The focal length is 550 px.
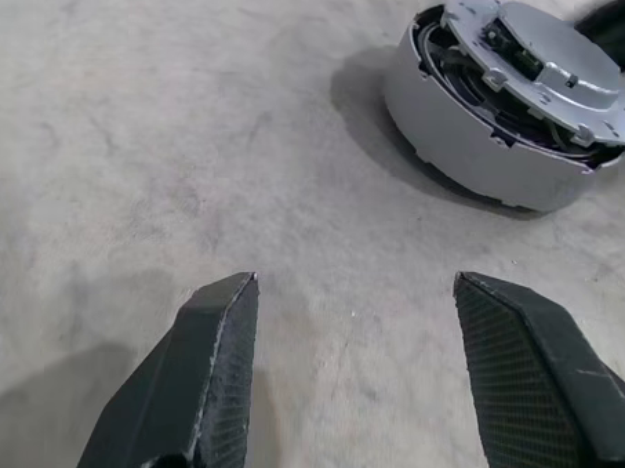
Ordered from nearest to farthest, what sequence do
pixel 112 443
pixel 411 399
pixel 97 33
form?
pixel 112 443
pixel 411 399
pixel 97 33

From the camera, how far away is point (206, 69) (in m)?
0.19

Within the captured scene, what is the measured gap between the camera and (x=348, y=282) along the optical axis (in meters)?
0.15

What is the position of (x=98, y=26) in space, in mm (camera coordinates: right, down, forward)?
(-75, -73, 188)

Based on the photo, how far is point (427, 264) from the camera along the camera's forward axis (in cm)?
16.8

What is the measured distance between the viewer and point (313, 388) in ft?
0.43

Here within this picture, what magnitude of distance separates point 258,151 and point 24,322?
3.40 inches

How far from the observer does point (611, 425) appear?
61mm

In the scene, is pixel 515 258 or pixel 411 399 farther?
pixel 515 258

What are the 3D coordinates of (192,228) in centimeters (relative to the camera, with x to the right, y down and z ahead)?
(-3.3, -0.2, 14.5)

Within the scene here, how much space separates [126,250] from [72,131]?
44mm

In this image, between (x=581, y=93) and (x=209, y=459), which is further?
(x=581, y=93)

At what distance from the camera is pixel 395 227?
173 mm

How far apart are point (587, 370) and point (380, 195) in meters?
0.12

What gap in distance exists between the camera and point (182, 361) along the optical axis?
7.2 centimetres

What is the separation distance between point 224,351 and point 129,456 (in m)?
0.02

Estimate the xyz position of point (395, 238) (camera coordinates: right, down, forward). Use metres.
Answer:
(0.026, 0.001, 0.170)

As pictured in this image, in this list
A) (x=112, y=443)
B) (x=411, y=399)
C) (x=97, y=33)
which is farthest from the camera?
(x=97, y=33)

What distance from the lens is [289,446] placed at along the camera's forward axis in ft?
0.39

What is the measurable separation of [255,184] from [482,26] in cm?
11.3

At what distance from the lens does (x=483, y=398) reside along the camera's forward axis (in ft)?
0.32

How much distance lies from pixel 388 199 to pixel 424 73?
0.159ft

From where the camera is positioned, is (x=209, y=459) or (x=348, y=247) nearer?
(x=209, y=459)
